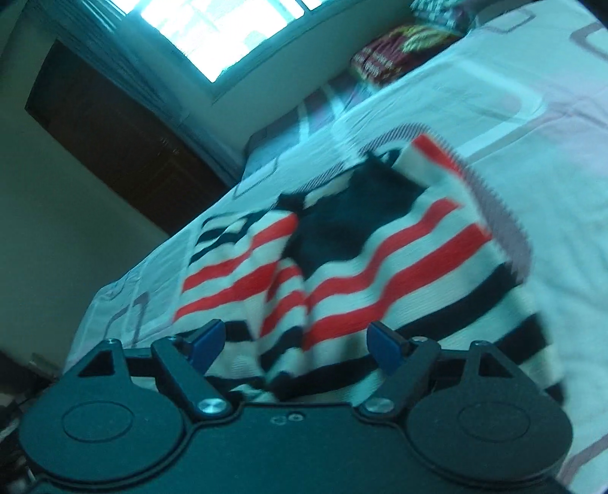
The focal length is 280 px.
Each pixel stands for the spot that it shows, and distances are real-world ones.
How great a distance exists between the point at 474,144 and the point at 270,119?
1.747 metres

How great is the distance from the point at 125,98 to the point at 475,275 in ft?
7.110

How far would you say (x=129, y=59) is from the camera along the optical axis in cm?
116.8

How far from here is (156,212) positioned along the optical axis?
2.203 metres

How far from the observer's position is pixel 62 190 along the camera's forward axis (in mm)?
1556

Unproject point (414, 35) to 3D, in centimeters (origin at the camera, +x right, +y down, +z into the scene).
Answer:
(52.5, -103.5, 91.8)

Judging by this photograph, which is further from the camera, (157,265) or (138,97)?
(138,97)

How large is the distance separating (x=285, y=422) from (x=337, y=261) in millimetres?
188

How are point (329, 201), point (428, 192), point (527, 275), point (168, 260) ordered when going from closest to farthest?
1. point (527, 275)
2. point (428, 192)
3. point (329, 201)
4. point (168, 260)

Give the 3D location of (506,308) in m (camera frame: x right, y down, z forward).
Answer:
(0.115, 0.027, 0.126)

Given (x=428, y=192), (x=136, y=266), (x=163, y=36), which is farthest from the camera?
(x=163, y=36)

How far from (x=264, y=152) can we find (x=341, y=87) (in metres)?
0.583

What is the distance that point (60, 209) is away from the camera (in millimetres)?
1510

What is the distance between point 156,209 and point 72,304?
1.100m

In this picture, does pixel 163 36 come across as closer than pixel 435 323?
No

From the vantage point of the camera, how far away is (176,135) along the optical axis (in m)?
1.713

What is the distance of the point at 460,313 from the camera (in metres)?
0.144

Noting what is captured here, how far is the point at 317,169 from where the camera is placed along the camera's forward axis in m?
0.373

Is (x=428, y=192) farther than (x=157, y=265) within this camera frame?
No

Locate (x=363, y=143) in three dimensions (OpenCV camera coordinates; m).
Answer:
(0.081, -0.152, 0.339)

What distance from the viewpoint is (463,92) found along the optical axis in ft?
0.864

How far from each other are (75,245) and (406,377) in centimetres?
223.2

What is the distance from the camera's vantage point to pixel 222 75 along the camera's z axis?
150.8 centimetres
